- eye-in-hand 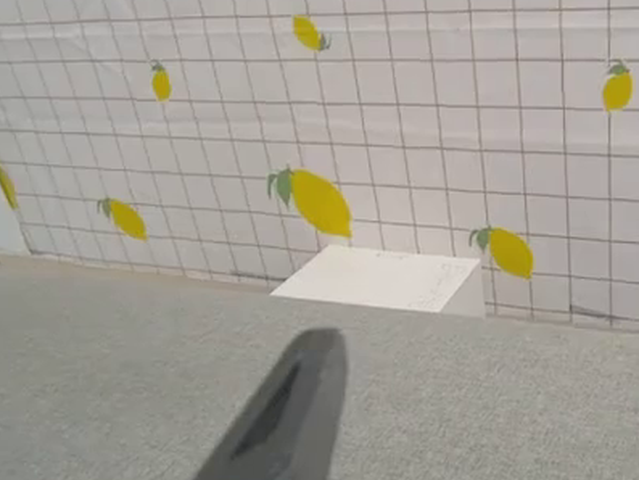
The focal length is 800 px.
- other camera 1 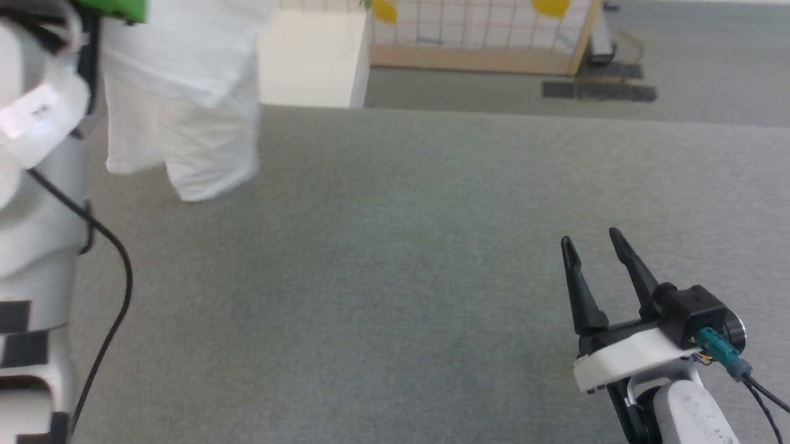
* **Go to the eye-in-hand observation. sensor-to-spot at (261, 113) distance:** 104.4 centimeters.
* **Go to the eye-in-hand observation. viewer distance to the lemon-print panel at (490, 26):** 83.8 centimeters.
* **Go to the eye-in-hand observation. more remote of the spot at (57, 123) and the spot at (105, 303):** The spot at (57, 123).
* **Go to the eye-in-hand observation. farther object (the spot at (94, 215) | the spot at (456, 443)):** The spot at (94, 215).
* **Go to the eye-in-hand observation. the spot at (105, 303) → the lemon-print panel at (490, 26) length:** 52.5 centimeters.
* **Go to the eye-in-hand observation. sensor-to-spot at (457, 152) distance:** 92.0 centimeters.
